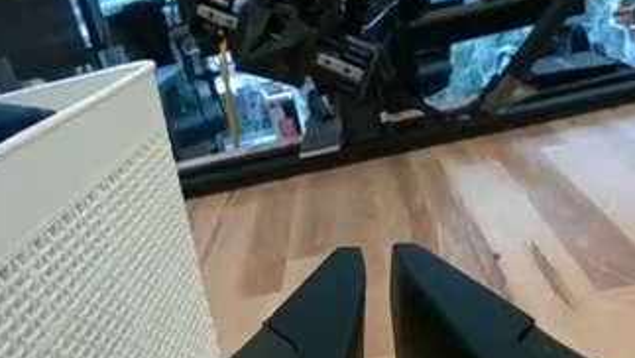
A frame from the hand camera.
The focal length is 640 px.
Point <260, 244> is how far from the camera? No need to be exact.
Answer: approximately 63 centimeters
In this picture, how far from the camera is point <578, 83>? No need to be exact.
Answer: approximately 81 centimeters
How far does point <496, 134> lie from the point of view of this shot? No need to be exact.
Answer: approximately 76 centimeters
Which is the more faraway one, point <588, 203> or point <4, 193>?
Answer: point <588, 203>
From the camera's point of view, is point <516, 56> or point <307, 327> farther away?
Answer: point <516, 56>
